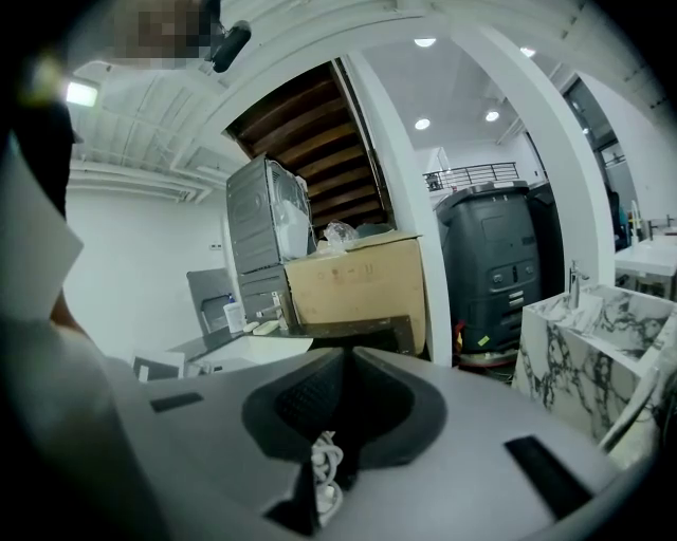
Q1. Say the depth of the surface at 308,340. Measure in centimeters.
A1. 52.2cm

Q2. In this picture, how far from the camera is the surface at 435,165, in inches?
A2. 163.4in

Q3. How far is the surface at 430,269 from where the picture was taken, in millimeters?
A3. 664mm

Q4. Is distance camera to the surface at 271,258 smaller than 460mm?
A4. No

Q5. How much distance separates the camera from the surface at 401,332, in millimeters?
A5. 421mm

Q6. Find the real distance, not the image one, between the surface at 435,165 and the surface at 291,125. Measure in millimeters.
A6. 4827mm

